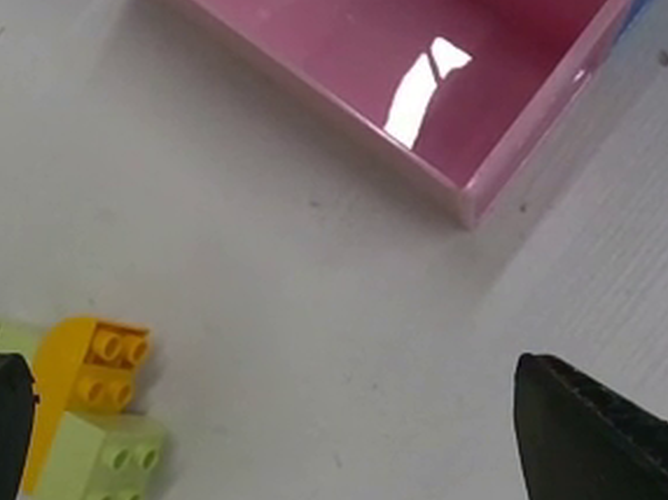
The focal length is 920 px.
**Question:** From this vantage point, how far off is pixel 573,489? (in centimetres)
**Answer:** about 11.8 centimetres

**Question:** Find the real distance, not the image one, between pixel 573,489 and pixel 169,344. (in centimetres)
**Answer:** about 23.8 centimetres

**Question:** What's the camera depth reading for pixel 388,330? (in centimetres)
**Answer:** about 32.6 centimetres

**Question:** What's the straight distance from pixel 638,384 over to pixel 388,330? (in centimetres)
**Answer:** about 8.7 centimetres

